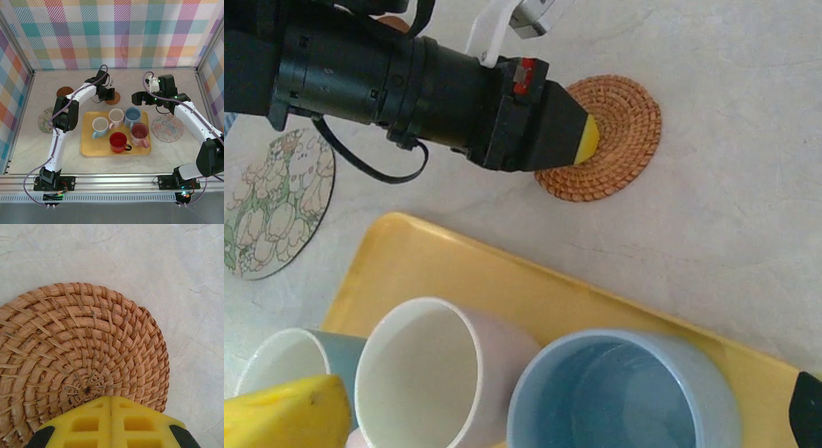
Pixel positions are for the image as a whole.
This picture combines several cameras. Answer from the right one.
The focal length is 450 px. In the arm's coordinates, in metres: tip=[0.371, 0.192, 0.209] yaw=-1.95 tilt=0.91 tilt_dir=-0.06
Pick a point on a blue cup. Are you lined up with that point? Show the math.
Blue cup: pixel (621, 422)
Spot straight below the gripper: (698, 406)
Error right in the image ≈ -0.045 m
Error up in the image ≈ -0.008 m
Image right, in the arm's axes = (cos(yaw), sin(yaw)) = (cos(-1.95), sin(-1.95)) = (-0.370, -0.929)
Image up, in the arm's axes = (-sin(yaw), cos(yaw)) = (0.929, -0.370)
Move = error right · image right + error up · image up = -0.045 · (-0.370, -0.929) + (-0.008) · (0.929, -0.370) = (0.009, 0.045) m
New position = tip + move = (0.371, 0.192) + (0.009, 0.045) = (0.380, 0.237) m
Distance to move = √(0.009² + 0.045²) = 0.046 m
Lined up (within 0.02 m)? 0.046 ≥ 0.02, so no
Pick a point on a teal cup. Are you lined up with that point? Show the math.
Teal cup: pixel (277, 359)
Spot straight below the gripper: (698, 406)
Error right in the image ≈ -0.244 m
Error up in the image ≈ 0.030 m
Image right, in the arm's axes = (cos(yaw), sin(yaw)) = (cos(-1.95), sin(-1.95)) = (-0.370, -0.929)
Image up, in the arm's axes = (-sin(yaw), cos(yaw)) = (0.929, -0.370)
Move = error right · image right + error up · image up = -0.244 · (-0.370, -0.929) + 0.030 · (0.929, -0.370) = (0.118, 0.216) m
New position = tip + move = (0.371, 0.192) + (0.118, 0.216) = (0.489, 0.408) m
Distance to move = √(0.118² + 0.216²) = 0.246 m
Lined up (within 0.02 m)? 0.246 ≥ 0.02, so no
